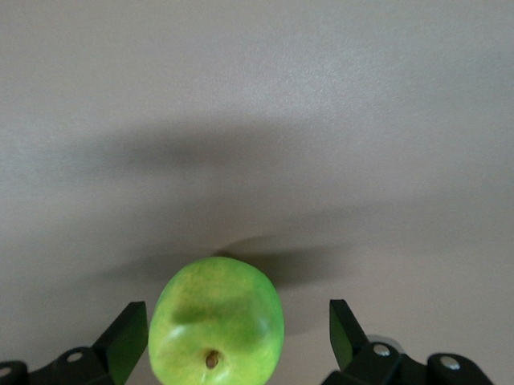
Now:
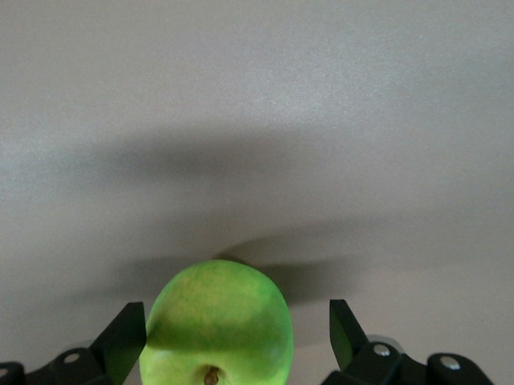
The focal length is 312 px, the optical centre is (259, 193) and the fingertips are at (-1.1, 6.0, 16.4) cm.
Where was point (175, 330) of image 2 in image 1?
[180, 319]
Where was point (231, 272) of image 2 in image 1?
[229, 268]
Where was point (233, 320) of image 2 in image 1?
[231, 310]
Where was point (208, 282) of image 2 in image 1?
[209, 277]
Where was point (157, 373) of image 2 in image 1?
[165, 355]
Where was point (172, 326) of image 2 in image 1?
[177, 315]
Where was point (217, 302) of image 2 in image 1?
[217, 294]
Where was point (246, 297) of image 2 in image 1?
[242, 290]
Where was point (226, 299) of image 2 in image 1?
[225, 292]
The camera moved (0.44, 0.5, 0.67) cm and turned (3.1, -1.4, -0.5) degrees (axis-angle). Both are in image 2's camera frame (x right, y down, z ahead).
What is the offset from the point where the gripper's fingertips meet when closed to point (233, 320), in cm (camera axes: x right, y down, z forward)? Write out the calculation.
Same point in image 1: (231, 310)
Lens distortion: small
Without the rotation = (231, 310) rotated by (-3.1, 1.4, 0.5) degrees = (237, 329)
Parallax in y = 329 - 320 = 9 px, too small to triangulate
Depth ≈ 14.6 cm
Right of the camera = (x - centre x) × depth / focal length = (233 - 259) × 14.6 / 312 = -1.2 cm
Down from the camera = (y - centre y) × depth / focal length = (320 - 193) × 14.6 / 312 = 5.9 cm
Offset = (right, down, depth) - fingertips = (-1.2, 5.9, 14.6) - (-1.1, 6.0, 16.4) = (-0.1, -0.1, -1.8) cm
Between the fingers? yes
